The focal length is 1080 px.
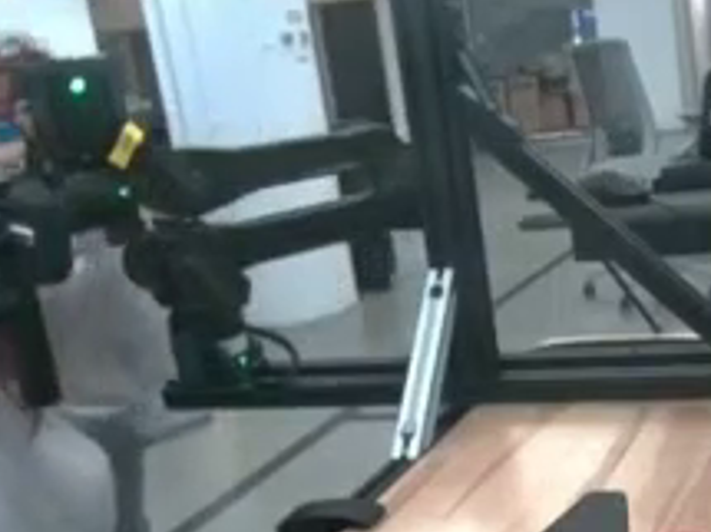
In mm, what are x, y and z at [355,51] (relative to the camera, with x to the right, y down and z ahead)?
(27, -862, 4525)

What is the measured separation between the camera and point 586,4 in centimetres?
431.5

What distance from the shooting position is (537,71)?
4366 mm

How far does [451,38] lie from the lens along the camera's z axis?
0.781m

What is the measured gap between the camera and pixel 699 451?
0.652 meters

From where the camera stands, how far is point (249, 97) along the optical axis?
149.97 inches

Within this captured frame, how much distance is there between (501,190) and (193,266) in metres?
0.271

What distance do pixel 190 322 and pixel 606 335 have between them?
0.346 meters

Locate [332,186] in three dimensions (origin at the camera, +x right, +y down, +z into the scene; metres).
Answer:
(-0.017, -0.078, 1.114)

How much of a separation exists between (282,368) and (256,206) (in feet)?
0.630

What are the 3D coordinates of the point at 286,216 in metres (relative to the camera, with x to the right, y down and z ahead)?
(-0.057, -0.044, 1.033)

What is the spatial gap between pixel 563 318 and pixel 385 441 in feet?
0.581

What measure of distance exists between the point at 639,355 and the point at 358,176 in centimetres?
40.3

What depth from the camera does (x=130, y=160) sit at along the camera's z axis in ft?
2.975

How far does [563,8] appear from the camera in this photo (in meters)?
4.334

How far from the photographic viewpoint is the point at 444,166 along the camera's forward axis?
0.790 metres

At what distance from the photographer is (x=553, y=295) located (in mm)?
860
